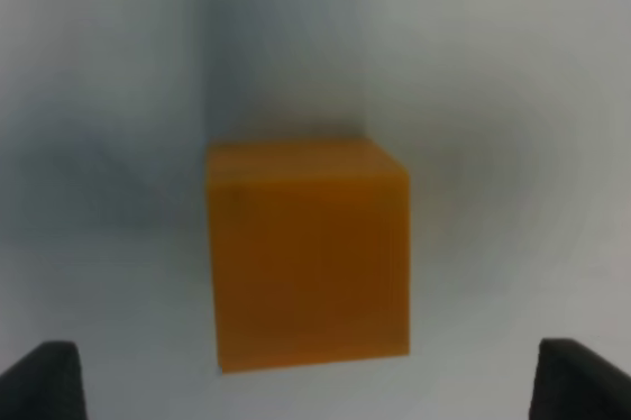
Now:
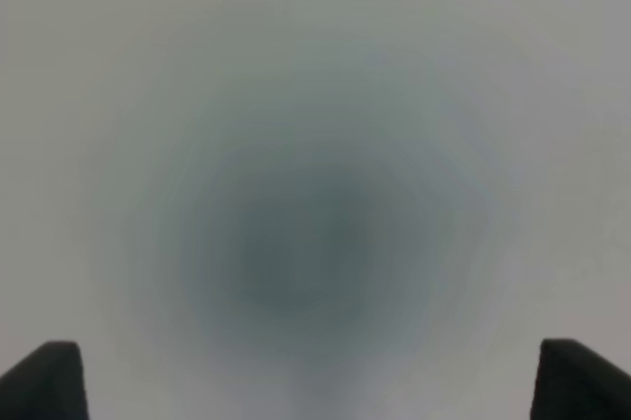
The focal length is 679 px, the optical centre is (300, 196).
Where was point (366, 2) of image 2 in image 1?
out of view
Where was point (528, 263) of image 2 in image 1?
[459, 216]
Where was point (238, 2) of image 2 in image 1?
out of view
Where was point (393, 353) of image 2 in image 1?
[175, 383]
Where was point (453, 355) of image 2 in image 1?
[293, 384]
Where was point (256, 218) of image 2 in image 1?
out of view
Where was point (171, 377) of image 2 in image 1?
out of view
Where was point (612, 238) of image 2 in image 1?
out of view
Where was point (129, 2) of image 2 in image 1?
out of view
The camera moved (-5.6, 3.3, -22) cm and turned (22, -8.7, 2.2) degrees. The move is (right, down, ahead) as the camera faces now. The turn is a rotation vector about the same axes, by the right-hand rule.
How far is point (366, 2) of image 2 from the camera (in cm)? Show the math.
Same point in image 1: out of view, so can't triangulate
Depth ~ 39.8 cm
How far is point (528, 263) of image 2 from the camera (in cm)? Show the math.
Same point in image 1: (459, 216)
Lens distortion: small
Corrected for the turn = (459, 216) rotated by (-22, 8.7, -2.2) degrees = (601, 493)
Disparity in y = 493 - 263 = 230 px
Pixels from centre = 493 - 196 = 297 px
Depth = (focal length * move down - pixels from centre * move ahead) / disparity = (679 * 3.3 - 297 * (-22)) / 230 = (2240.7 - (-6534)) / 230 = 8774.7 / 230 = 38.2 cm
